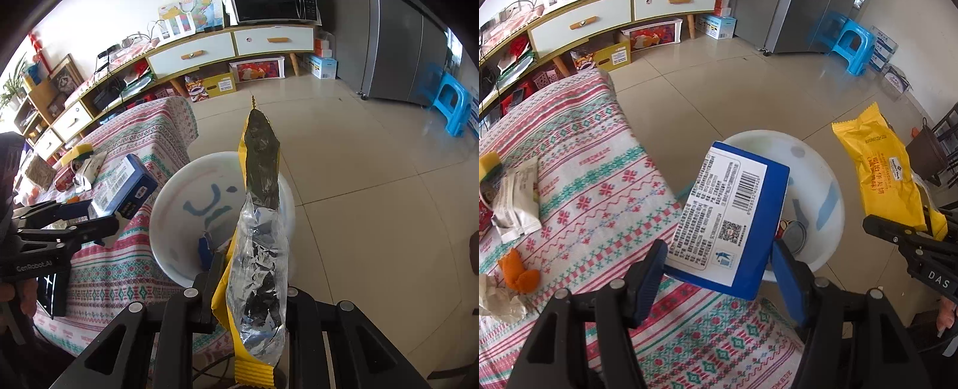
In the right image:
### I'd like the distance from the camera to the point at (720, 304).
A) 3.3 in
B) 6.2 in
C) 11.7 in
B) 6.2 in

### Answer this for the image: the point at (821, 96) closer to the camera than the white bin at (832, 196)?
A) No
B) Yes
A) No

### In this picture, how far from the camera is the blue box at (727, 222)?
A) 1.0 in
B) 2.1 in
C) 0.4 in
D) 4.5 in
D) 4.5 in

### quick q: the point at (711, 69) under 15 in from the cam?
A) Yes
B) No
B) No

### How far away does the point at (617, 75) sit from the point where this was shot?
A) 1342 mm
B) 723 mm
B) 723 mm

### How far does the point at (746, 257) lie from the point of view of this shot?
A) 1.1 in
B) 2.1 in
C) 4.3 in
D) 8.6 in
C) 4.3 in

